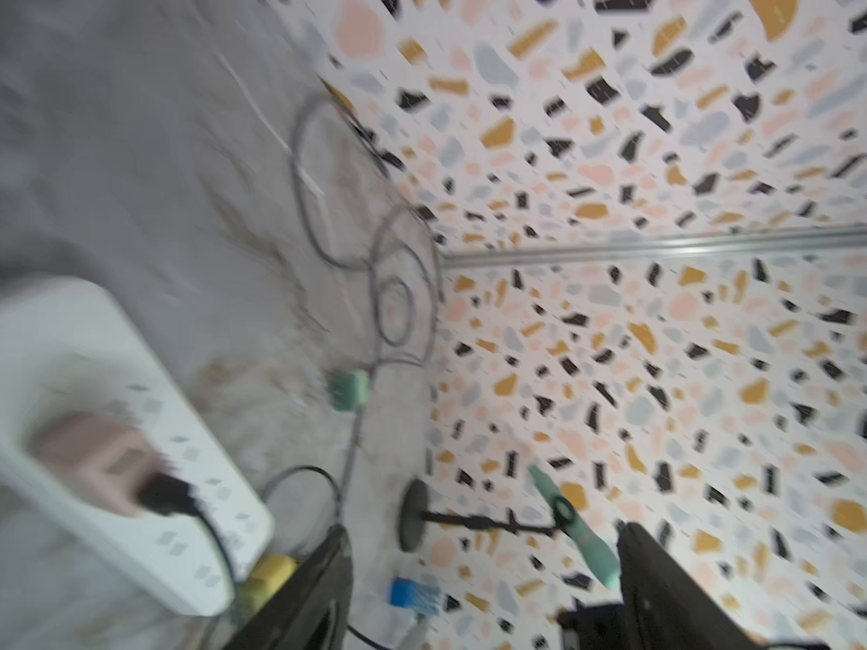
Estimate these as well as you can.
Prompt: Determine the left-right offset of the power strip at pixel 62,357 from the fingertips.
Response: 21.3 cm to the left

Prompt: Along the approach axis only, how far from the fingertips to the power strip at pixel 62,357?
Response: 9.8 cm

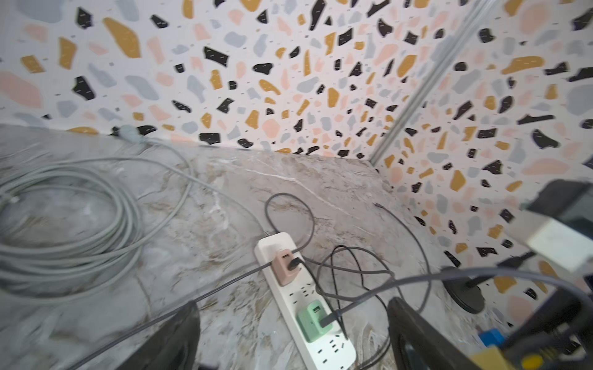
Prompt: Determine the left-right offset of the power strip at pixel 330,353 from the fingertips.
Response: 5.6 cm to the right

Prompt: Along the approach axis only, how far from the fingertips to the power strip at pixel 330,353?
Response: 11.1 cm

